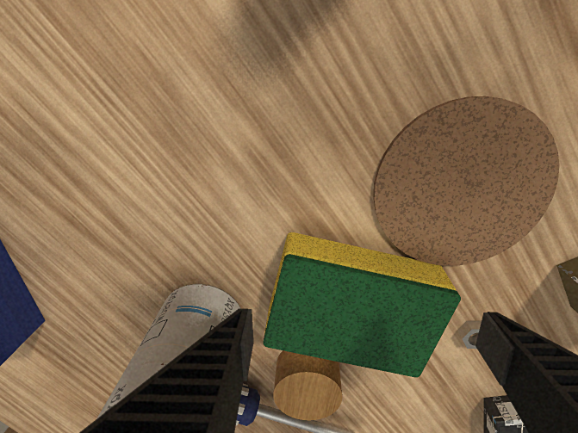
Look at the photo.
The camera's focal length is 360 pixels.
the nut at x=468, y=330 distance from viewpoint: 9 inches.
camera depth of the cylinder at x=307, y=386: 9 inches.
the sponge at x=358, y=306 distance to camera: 8 inches.
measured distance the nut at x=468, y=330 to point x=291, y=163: 6 inches.
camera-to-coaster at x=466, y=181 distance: 7 inches.
